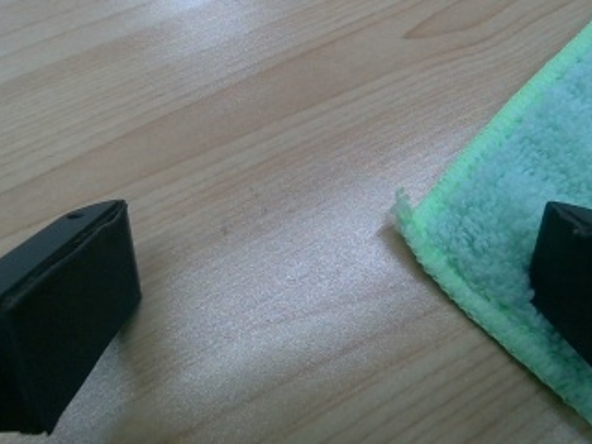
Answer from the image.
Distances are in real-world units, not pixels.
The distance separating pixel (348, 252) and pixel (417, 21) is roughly 8.5 cm.
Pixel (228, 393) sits 8.7 cm from the camera.
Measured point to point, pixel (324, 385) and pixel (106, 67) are 11.1 cm apart.
